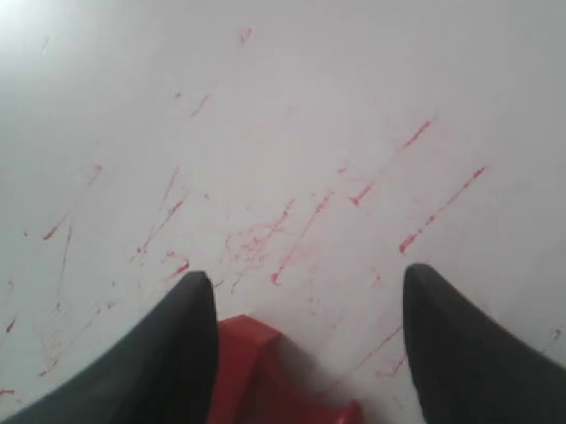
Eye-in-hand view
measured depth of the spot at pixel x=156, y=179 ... 19.4 centimeters
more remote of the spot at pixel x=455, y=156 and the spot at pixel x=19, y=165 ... the spot at pixel x=19, y=165
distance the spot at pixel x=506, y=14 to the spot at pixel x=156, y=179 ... 13.1 centimeters
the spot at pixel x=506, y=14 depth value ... 15.4 centimeters
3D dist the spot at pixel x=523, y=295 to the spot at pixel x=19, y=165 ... 20.0 centimeters
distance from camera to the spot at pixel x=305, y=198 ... 17.0 centimeters
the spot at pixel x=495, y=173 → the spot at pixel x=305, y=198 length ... 5.9 centimeters
